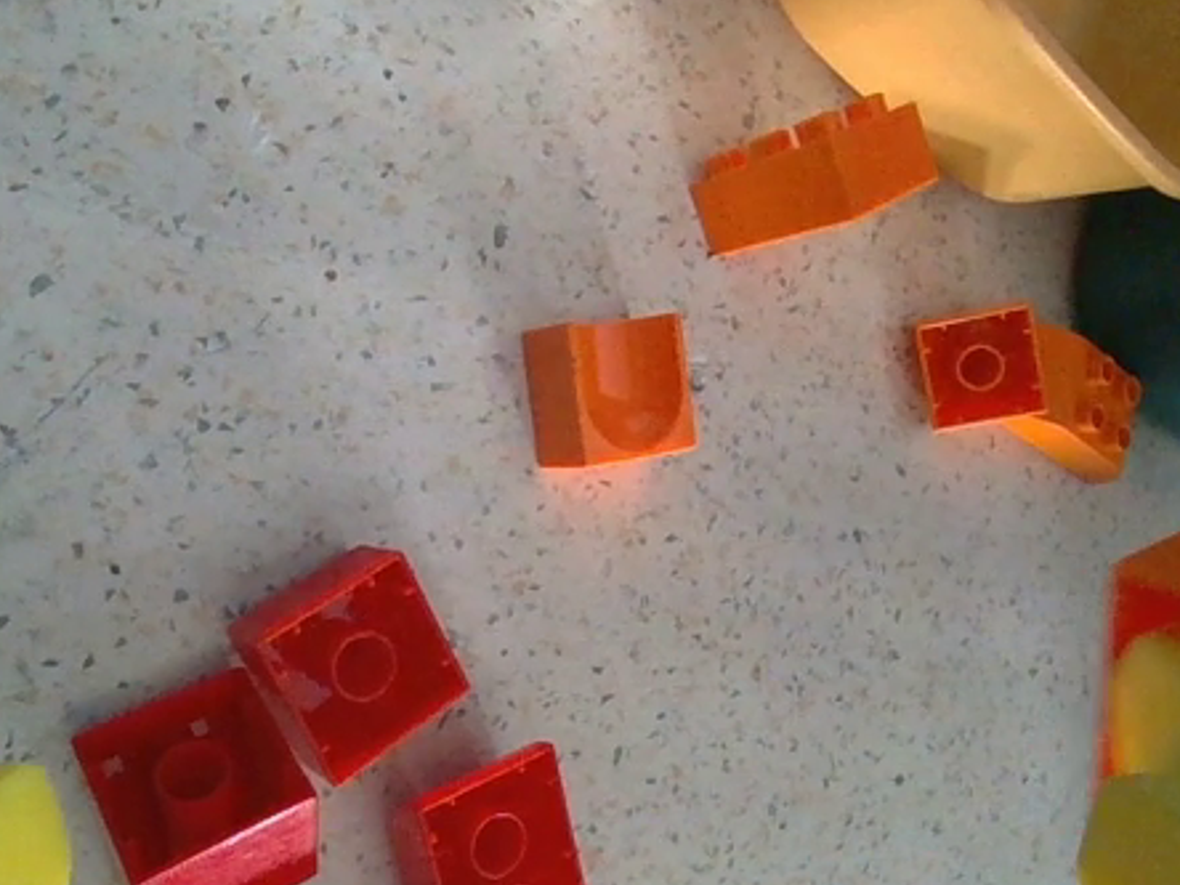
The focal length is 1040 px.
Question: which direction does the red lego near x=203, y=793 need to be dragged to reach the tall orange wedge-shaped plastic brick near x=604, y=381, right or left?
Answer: right

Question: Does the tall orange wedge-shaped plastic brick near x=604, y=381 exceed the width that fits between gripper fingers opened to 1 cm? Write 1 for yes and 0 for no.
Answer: 1

